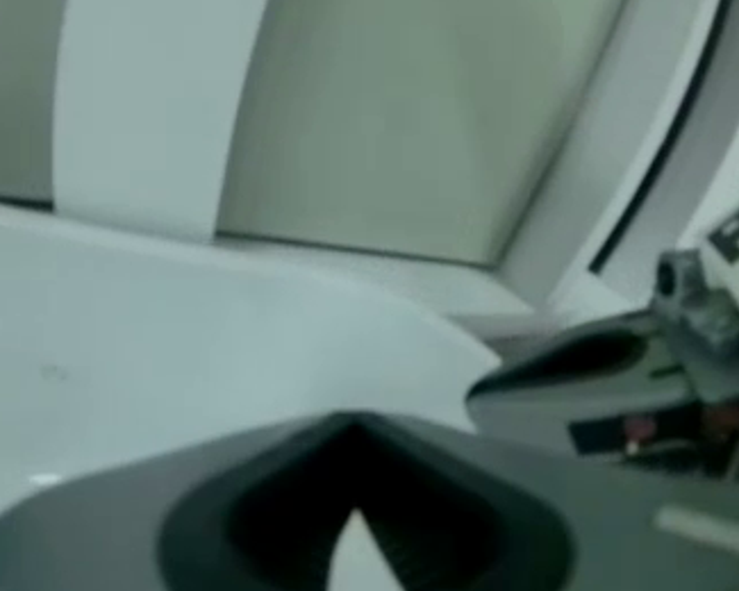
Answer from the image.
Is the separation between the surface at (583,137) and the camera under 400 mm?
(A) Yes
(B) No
B
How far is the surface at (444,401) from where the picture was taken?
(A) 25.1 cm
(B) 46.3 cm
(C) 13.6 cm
B
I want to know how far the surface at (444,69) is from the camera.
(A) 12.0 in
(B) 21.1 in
B
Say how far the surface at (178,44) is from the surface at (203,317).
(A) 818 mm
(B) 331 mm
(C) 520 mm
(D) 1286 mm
B
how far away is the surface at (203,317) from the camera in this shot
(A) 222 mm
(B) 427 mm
B
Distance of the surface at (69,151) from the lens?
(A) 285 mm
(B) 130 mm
A
